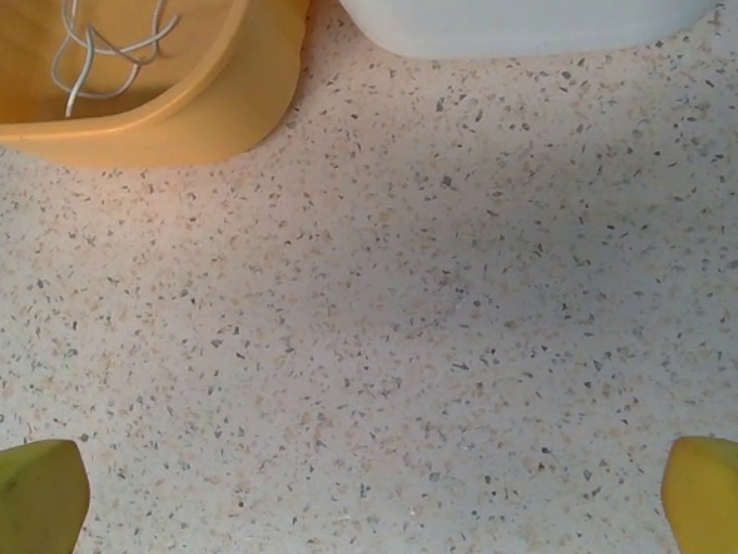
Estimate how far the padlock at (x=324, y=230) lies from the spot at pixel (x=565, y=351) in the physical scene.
not visible
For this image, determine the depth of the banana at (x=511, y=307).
banana not visible
Where in the image can you see an orange tray?
(x=229, y=83)
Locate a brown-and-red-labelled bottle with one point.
not in frame
